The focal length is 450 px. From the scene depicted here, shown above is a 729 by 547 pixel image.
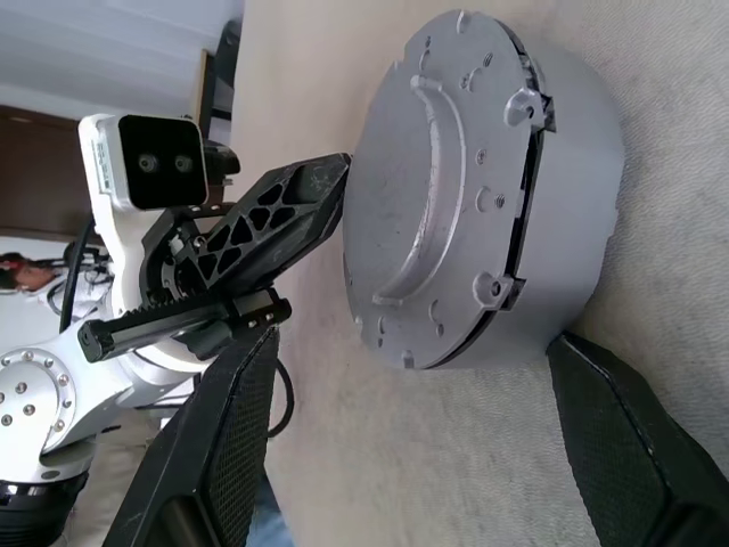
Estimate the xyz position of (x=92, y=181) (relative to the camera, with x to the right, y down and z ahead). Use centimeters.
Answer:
(-10.5, -3.4, 17.5)

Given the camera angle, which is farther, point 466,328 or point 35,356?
point 35,356

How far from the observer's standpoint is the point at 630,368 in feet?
0.26

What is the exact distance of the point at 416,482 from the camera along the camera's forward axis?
0.15m

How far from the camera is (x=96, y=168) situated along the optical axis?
0.17 m

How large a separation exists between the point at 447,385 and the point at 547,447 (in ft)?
0.13

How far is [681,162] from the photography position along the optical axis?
0.08 metres

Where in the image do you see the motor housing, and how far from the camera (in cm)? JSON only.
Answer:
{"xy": [570, 205], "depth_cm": 8.1}

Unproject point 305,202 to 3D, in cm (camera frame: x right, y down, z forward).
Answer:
(-1.7, -2.1, 14.3)

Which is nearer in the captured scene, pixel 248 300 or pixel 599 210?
pixel 599 210

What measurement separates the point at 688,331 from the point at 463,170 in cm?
5.0

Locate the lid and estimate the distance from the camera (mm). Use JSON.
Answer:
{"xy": [439, 188], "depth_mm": 91}

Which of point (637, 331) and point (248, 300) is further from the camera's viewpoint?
point (248, 300)

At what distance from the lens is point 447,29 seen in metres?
0.10

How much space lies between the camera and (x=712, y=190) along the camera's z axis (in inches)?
2.99

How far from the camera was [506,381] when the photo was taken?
0.11 metres

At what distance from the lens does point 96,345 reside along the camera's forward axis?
0.438 feet

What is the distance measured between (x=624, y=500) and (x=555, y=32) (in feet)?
0.34

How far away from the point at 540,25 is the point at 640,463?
0.340 ft
